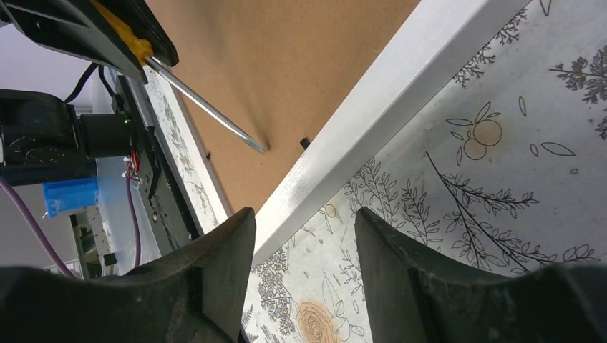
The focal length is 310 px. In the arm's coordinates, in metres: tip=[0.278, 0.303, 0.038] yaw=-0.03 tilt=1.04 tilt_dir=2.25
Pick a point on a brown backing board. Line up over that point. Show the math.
Brown backing board: pixel (277, 55)
Going straight down, the gripper lands at: (350, 201)
Gap right in the image ≈ -0.032 m
Gap up in the image ≈ 0.078 m
Image right, in the arm's axes = (cos(yaw), sin(yaw)) = (cos(-0.03), sin(-0.03)) = (1.000, -0.030)
Image up, in the arm's axes = (-sin(yaw), cos(yaw)) = (0.030, 1.000)
Move = gap right · image right + gap up · image up = -0.032 · (1.000, -0.030) + 0.078 · (0.030, 1.000) = (-0.030, 0.079) m
Target = tip + move = (0.278, 0.303) + (-0.030, 0.079) = (0.248, 0.382) m
Distance to move = √((-0.030)² + 0.079²) = 0.085 m
Already lined up (within 0.02 m)? 0.085 ≥ 0.02, so no
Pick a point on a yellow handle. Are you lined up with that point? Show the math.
Yellow handle: pixel (139, 46)
Going straight down, the gripper lands at: (350, 201)
Gap right in the image ≈ -0.099 m
Gap up in the image ≈ 0.087 m
Image right, in the arm's axes = (cos(yaw), sin(yaw)) = (cos(-0.03), sin(-0.03)) = (1.000, -0.030)
Image up, in the arm's axes = (-sin(yaw), cos(yaw)) = (0.030, 1.000)
Move = gap right · image right + gap up · image up = -0.099 · (1.000, -0.030) + 0.087 · (0.030, 1.000) = (-0.096, 0.090) m
Target = tip + move = (0.278, 0.303) + (-0.096, 0.090) = (0.182, 0.393) m
Distance to move = √((-0.096)² + 0.090²) = 0.132 m
Lined up (within 0.02 m)? 0.132 ≥ 0.02, so no
